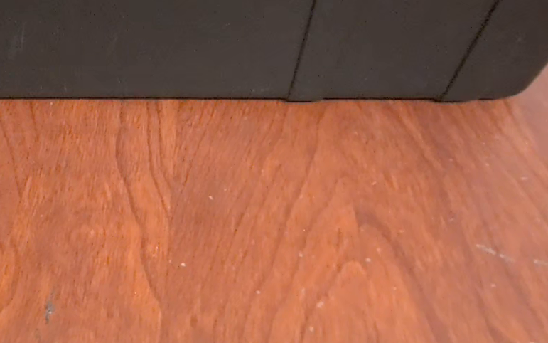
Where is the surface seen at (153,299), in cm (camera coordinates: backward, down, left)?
(-17.8, 4.6, 4.6)

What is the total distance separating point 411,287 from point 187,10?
5.46 inches

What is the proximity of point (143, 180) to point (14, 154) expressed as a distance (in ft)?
0.216

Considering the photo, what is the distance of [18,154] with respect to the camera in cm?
21.1

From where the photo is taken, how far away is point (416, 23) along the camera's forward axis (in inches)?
9.61

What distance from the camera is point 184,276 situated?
0.614ft

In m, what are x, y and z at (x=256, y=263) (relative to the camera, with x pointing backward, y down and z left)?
(-0.198, 0.035, 0.008)

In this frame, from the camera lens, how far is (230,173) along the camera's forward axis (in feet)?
0.746

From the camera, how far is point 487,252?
224mm

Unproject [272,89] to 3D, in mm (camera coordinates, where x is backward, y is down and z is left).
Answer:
(-257, -37, 4)

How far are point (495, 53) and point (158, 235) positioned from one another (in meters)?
0.173

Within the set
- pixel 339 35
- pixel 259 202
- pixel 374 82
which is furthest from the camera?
pixel 374 82

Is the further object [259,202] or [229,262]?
[259,202]

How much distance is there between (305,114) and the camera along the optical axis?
26.3 cm

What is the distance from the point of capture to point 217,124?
24.7 cm

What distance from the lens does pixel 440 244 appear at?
223 mm

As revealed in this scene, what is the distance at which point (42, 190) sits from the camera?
0.657 feet

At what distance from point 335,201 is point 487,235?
0.059m

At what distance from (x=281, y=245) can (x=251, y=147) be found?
5.4cm

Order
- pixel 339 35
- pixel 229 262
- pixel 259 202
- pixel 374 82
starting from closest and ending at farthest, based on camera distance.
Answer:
pixel 229 262 → pixel 259 202 → pixel 339 35 → pixel 374 82

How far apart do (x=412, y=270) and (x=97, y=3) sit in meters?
0.164

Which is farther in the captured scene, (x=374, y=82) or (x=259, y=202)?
(x=374, y=82)
